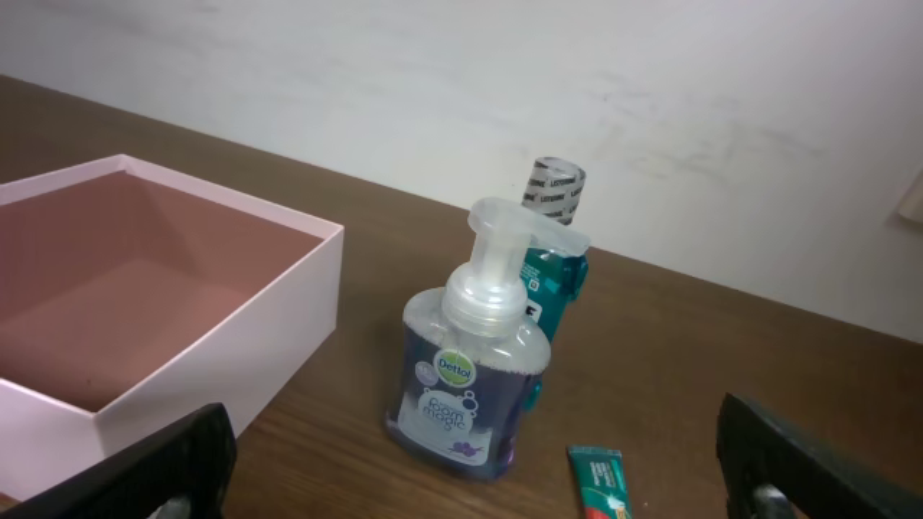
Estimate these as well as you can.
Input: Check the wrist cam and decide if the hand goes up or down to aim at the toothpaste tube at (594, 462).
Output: down
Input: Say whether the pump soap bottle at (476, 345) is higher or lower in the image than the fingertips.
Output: higher
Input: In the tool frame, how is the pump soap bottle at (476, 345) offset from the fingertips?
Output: 0.009 metres right, 0.068 metres down and 0.126 metres forward
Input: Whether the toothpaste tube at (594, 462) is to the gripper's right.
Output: yep
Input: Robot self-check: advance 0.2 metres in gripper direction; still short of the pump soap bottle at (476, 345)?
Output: nope
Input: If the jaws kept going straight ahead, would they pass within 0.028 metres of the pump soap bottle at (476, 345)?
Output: nope
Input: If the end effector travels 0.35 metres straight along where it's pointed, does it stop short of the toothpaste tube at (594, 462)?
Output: nope
